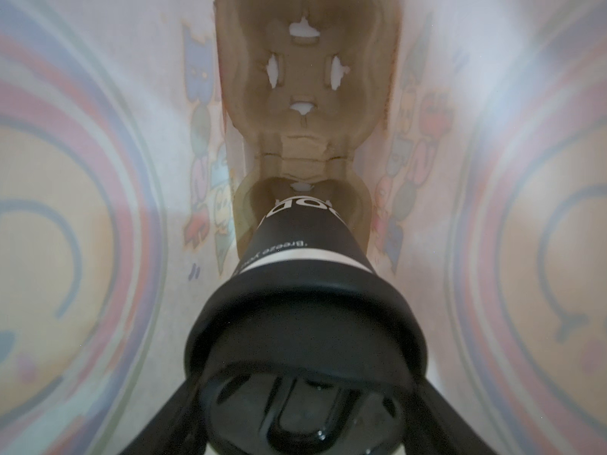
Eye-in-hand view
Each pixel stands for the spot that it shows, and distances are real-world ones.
**Question:** Distance, pixel <344, 388> to pixel <420, 420>? Use a full sentence.
**Answer:** The segment joining pixel <344, 388> and pixel <420, 420> has a length of 30 millimeters.

**Question:** How far is pixel <466, 417> from where the picture was taken? Tell me briefly.
**Answer:** The camera is separated from pixel <466, 417> by 104 millimeters.

**Question:** Is pixel <348, 394> more than 30 millimeters from where the picture was taken?
**Answer:** yes

